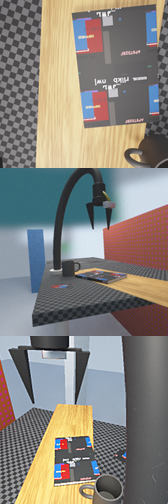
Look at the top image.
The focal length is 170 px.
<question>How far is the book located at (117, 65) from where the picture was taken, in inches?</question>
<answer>about 11.8 in</answer>
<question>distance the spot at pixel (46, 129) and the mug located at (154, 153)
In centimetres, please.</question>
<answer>about 19.5 cm</answer>
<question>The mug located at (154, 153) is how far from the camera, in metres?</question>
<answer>about 0.284 m</answer>
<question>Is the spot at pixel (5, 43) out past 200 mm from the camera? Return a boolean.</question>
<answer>true</answer>
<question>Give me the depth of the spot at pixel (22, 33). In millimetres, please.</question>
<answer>about 307 mm</answer>
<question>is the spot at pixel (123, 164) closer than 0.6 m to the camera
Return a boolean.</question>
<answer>true</answer>
